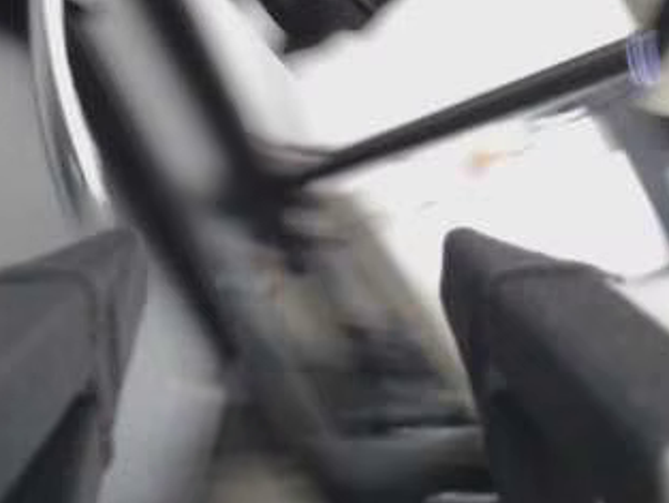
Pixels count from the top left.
Q: Estimate the distance between the camera and the spot at (558, 86). (Unit: m) Reply in plain English.
A: Approximately 0.881 m.
Q: Straight-line distance, the spot at (370, 454) to the spot at (180, 386)? (Unit: m) Reply in plain English.
A: I'd say 0.217 m.
Q: Of the spot at (180, 386) and the spot at (370, 454), is the latter farther from the camera?
A: yes
Q: At what distance from the camera does the spot at (338, 330) appear? (Unit: m) Reply in plain English.
A: 0.970 m.
Q: need distance the spot at (169, 264) to the spot at (338, 330)
(Unit: m) Reply in plain English.
A: 0.244 m or so.
Q: distance camera the spot at (167, 251)
(Unit: m) Reply in plain English.
A: The depth is 0.752 m.
